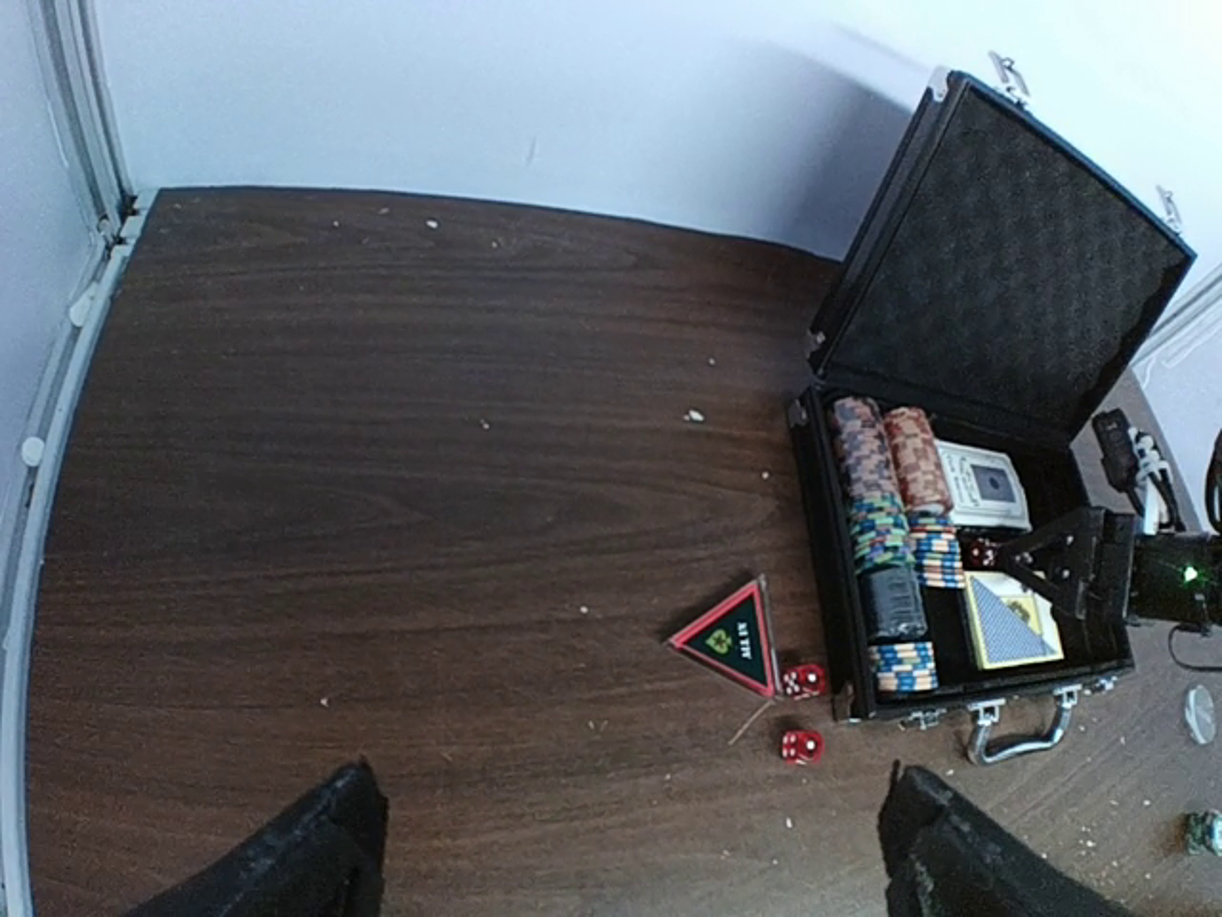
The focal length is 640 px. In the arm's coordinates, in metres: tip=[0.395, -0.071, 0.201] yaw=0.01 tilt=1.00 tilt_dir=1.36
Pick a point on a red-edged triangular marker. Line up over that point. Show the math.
Red-edged triangular marker: pixel (728, 639)
Spot straight below the gripper: (495, 813)
Offset right in the picture ≈ 0.113 m
Offset up in the picture ≈ 0.091 m
Picture right, in the arm's axes = (cos(yaw), sin(yaw)) = (cos(0.01), sin(0.01)) = (1.000, 0.010)
Picture up, in the arm's axes = (-sin(yaw), cos(yaw)) = (-0.010, 1.000)
Move = offset right · picture right + offset up · picture up = 0.113 · (1.000, 0.010) + 0.091 · (-0.010, 1.000) = (0.112, 0.092) m
Goal = tip + move = (0.395, -0.071) + (0.112, 0.092) = (0.507, 0.021) m
Length of the move = √(0.112² + 0.092²) = 0.145 m
Lined up before the move (within 0.02 m)? 0.145 ≥ 0.02, so no
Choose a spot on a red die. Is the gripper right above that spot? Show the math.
Red die: pixel (799, 746)
Spot straight below the gripper: (495, 813)
Offset right in the picture ≈ 0.150 m
Offset up in the picture ≈ 0.035 m
Picture right, in the arm's axes = (cos(yaw), sin(yaw)) = (cos(0.01), sin(0.01)) = (1.000, 0.010)
Picture up, in the arm's axes = (-sin(yaw), cos(yaw)) = (-0.010, 1.000)
Move = offset right · picture right + offset up · picture up = 0.150 · (1.000, 0.010) + 0.035 · (-0.010, 1.000) = (0.150, 0.037) m
Goal = tip + move = (0.395, -0.071) + (0.150, 0.037) = (0.545, -0.034) m
Length of the move = √(0.150² + 0.037²) = 0.154 m
Lined up (within 0.02 m)? 0.154 ≥ 0.02, so no
